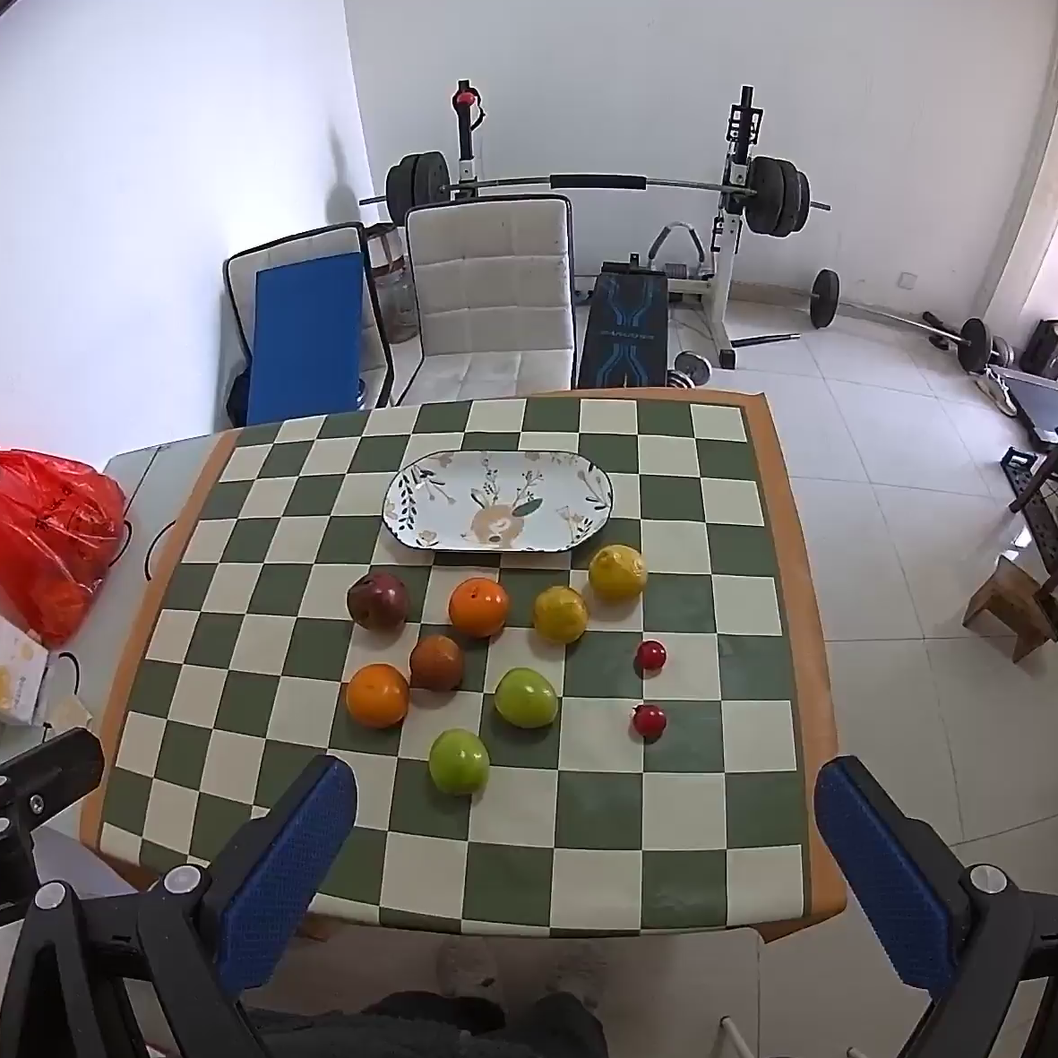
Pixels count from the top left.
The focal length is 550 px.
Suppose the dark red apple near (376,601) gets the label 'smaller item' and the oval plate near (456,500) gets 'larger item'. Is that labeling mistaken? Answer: no
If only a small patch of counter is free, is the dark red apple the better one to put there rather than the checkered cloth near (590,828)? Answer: yes
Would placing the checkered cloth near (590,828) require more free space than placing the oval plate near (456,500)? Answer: yes
